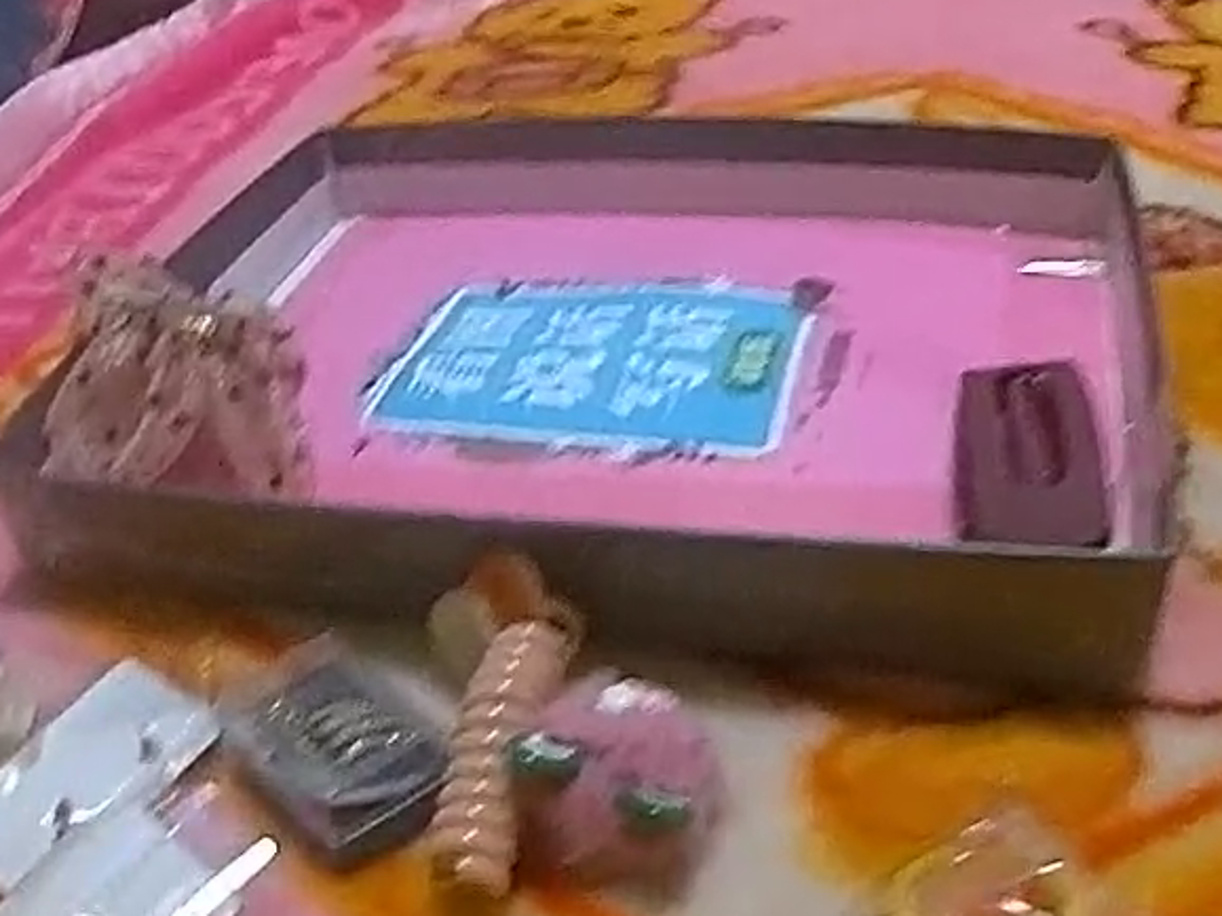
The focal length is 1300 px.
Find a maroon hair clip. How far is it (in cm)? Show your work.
Position in the image: (1026, 450)
Edge pixels: (952, 454), (1104, 454)
Span in pixels = 1104 − 952 = 152 px
Physical span ≈ 3.7 cm
Distance = focal length × physical span / span in pixels = 1300 × 3.7 / 152 = 31.6 cm
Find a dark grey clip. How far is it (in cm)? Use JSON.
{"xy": [347, 771], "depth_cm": 25.3}
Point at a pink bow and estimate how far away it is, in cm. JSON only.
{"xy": [176, 393], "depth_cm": 33.1}
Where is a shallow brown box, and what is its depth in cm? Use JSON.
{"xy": [659, 600], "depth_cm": 28.1}
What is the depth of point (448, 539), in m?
0.283
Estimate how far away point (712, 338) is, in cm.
38.5
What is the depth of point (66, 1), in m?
0.607
